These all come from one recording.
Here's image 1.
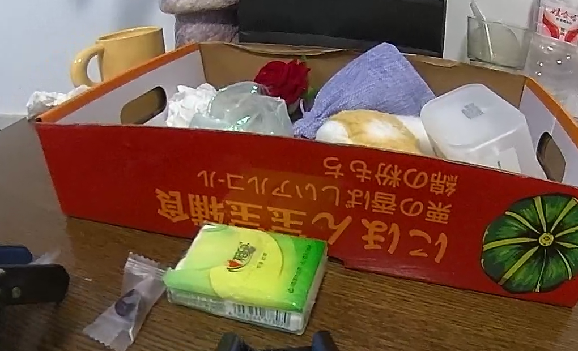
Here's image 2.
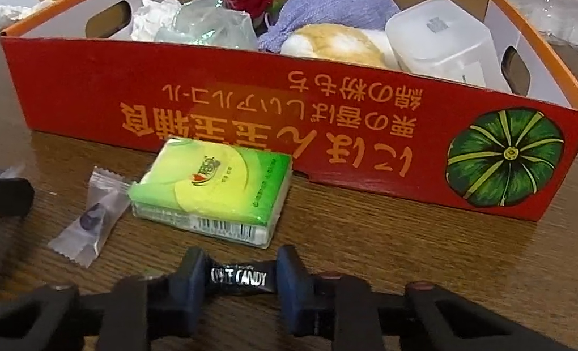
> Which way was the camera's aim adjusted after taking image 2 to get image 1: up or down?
Up.
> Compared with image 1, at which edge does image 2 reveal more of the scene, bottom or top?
Bottom.
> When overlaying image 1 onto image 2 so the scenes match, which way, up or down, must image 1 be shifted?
Up.
